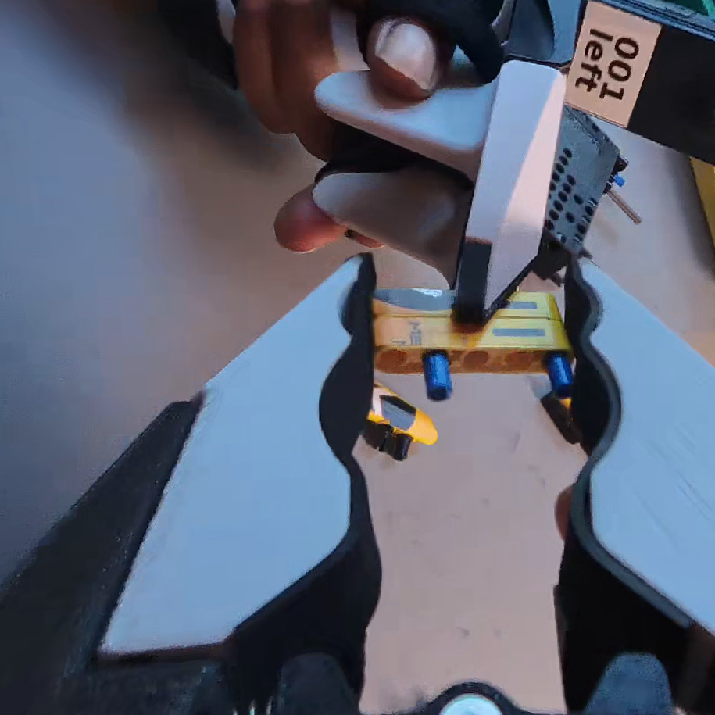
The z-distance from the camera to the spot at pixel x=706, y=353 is 34.1 centimeters.
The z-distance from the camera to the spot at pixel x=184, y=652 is 6.8 centimeters.
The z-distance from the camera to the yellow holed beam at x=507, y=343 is 12.1 centimeters.
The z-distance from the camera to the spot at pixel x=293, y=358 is 10.5 centimeters.
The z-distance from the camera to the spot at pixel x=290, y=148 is 25.6 centimeters.
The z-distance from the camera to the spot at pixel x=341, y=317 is 11.4 centimeters.
